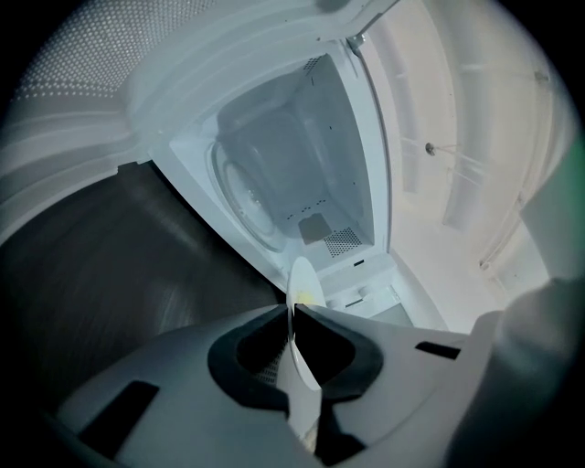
I want to know how far the spot at pixel <324, 120> is from the camera. 207 millimetres
What's the camera's distance to the spot at pixel <193, 143>? 135 millimetres
Quick one: the spot at pixel <413, 260> or the spot at pixel <253, 199>, which is farther out from the camera? the spot at pixel <413, 260>
Measure how far the spot at pixel <253, 199> and the spot at pixel <413, 260> are from each other. 3147 millimetres
Straight-line distance, the spot at pixel <187, 192> to the spot at pixel <324, 120>? 256 millimetres
closer one? the spot at pixel <214, 226> / the spot at pixel <187, 192> the spot at pixel <187, 192>
Work out how far the spot at pixel <373, 187> is from the camera's viewpoint. 164 millimetres
